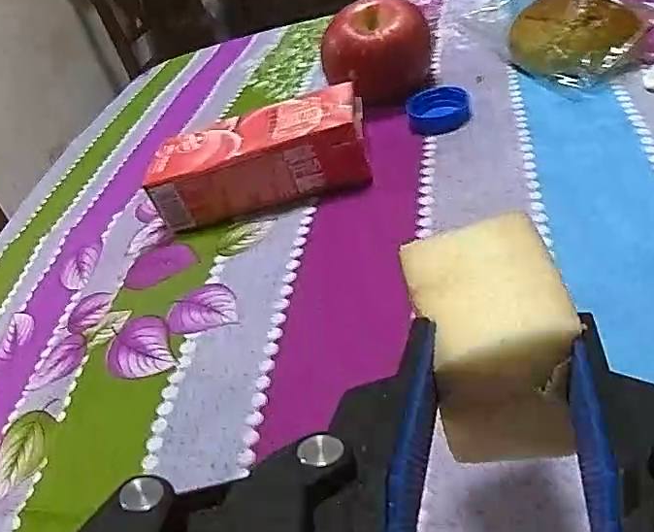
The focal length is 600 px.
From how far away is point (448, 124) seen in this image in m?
0.351

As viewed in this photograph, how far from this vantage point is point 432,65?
1.431 feet

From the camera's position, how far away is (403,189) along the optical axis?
0.321m

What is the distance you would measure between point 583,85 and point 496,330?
29.9cm

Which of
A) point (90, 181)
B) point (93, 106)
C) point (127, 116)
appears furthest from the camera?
point (93, 106)

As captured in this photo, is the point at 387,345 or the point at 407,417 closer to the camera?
the point at 407,417

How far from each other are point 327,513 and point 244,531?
13 millimetres

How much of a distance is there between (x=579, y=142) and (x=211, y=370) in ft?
0.745

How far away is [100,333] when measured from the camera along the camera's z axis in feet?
1.019

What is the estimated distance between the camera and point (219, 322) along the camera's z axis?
287 millimetres

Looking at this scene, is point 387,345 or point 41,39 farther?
point 41,39

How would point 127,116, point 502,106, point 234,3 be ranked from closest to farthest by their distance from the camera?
point 502,106, point 127,116, point 234,3

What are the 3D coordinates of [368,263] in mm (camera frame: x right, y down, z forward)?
(20, -1, 285)

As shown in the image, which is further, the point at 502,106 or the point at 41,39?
the point at 41,39

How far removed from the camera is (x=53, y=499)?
23.3 centimetres

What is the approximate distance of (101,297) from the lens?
336 mm

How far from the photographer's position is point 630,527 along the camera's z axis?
0.064 m

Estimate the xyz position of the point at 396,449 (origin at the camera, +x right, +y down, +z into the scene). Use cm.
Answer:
(0.9, 2.8, 8.7)

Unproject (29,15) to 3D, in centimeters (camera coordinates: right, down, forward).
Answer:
(-101.0, -72.7, 162.1)

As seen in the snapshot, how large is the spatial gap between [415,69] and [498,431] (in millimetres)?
310

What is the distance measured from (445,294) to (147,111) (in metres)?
0.510

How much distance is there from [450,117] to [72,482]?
0.952ft

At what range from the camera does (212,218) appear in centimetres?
35.2
